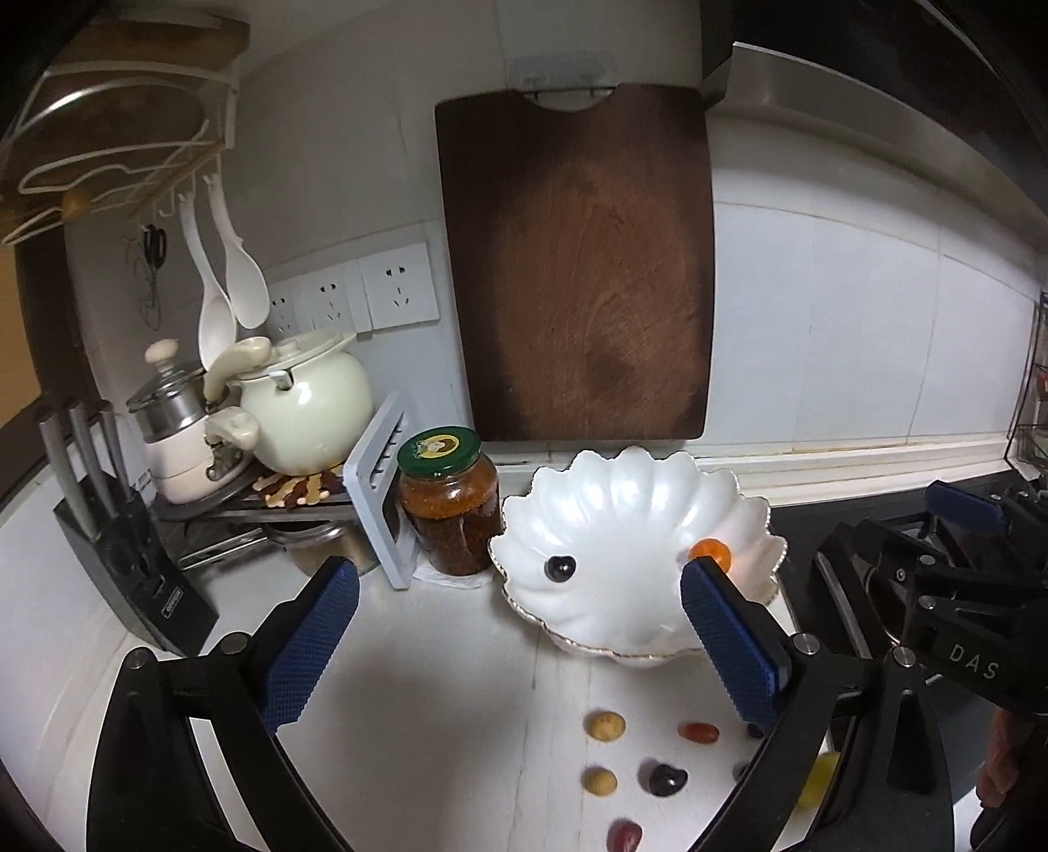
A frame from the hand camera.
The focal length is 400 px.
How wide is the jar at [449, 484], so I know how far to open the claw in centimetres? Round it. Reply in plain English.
The jar at [449, 484]: about 9 centimetres.
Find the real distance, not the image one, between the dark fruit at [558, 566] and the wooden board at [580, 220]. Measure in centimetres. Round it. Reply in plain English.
Looks like 34 centimetres.
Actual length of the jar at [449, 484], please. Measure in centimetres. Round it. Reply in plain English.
16 centimetres, roughly.
